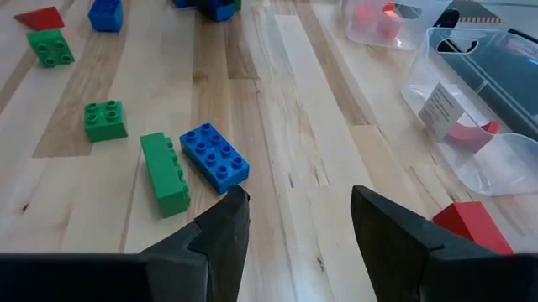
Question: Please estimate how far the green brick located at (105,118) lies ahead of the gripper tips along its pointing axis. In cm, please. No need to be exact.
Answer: Approximately 15 cm.

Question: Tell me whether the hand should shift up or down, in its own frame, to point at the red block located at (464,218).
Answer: Down.

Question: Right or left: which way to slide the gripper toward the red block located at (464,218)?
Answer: Right.

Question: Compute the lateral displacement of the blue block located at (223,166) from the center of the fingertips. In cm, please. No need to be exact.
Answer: Left by 5 cm.

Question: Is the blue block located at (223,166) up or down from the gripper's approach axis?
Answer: Down.

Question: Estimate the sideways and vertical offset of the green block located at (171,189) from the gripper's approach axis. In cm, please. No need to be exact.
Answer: Left by 9 cm, down by 4 cm.

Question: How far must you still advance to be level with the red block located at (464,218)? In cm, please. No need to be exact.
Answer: Approximately 9 cm.

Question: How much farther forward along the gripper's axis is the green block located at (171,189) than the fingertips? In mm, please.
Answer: Approximately 84 mm.

